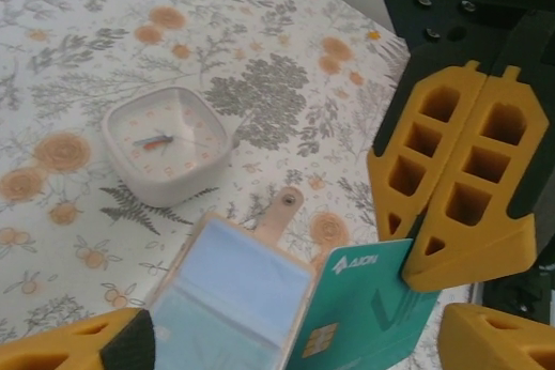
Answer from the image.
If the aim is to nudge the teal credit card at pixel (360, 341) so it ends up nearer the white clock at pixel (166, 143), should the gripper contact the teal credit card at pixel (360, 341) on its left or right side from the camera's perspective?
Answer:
right
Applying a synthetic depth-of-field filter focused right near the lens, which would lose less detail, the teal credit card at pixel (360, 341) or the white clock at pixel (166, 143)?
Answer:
the teal credit card
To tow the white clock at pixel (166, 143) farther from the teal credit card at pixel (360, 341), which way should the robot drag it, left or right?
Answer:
left
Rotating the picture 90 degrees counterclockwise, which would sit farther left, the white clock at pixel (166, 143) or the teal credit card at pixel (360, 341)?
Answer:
the white clock
